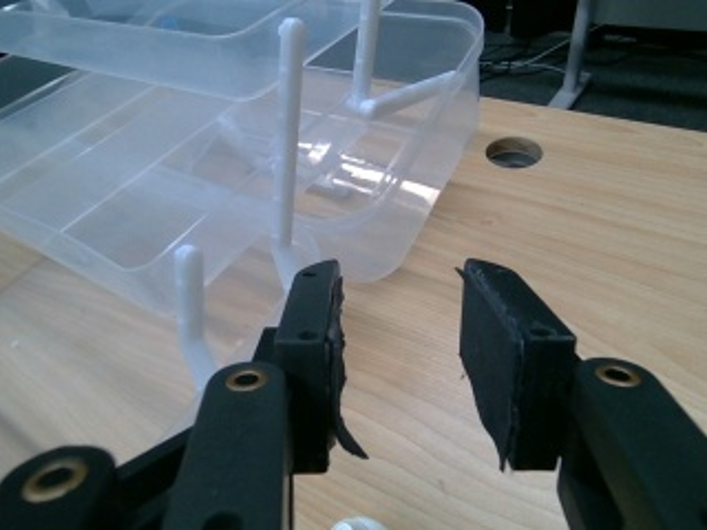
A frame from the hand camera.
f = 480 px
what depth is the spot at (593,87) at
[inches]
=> Somewhere near 66.0 in.
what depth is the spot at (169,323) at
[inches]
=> Somewhere near 13.8 in.
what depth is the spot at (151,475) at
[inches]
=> Somewhere near 2.5 in.
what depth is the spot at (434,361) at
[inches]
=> Somewhere near 11.7 in.
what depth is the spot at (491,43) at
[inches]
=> Somewhere near 78.6 in.
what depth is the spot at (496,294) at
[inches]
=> Somewhere near 3.3 in.
